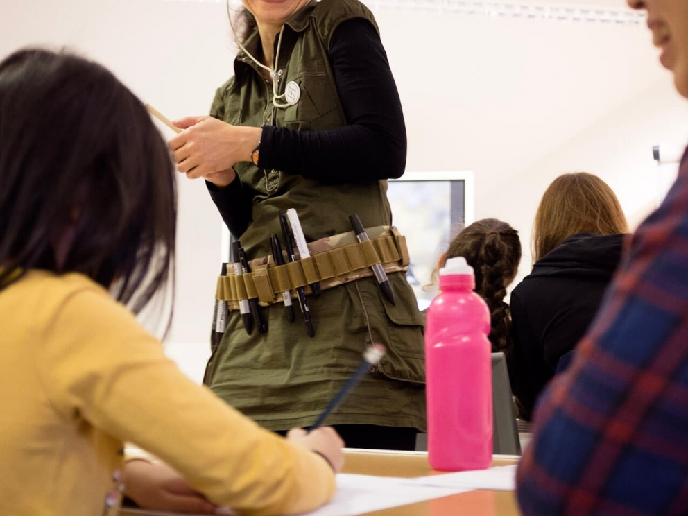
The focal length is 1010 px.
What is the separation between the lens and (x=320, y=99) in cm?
155

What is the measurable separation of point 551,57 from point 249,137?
12.4ft

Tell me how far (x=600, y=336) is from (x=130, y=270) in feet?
1.48

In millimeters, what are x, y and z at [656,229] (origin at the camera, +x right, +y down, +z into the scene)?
(182, -16, 585)

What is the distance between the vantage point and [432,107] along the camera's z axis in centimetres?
501

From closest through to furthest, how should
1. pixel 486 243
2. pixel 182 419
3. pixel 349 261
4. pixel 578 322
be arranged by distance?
pixel 182 419 < pixel 349 261 < pixel 578 322 < pixel 486 243

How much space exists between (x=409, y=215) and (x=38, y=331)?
12.7 feet

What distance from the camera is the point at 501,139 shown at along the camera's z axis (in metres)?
5.08

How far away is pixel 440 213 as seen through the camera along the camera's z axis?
4.59 m

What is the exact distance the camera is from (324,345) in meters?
1.44

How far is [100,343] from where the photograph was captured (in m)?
0.75

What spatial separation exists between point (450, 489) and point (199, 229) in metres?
4.01

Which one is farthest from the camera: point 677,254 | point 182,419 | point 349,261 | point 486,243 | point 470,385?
point 486,243

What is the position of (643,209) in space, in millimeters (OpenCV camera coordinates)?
(1554, -253, 5204)

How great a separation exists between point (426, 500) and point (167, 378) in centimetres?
26

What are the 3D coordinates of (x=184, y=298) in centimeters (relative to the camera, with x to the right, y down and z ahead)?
(-75, 19, 480)

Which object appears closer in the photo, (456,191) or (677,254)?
(677,254)

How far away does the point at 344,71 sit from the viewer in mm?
1540

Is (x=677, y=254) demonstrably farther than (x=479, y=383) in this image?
No

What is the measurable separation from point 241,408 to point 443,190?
3.26m

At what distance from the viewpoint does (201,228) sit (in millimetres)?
4836

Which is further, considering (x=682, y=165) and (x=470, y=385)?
(x=470, y=385)

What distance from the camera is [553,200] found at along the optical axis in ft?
9.67
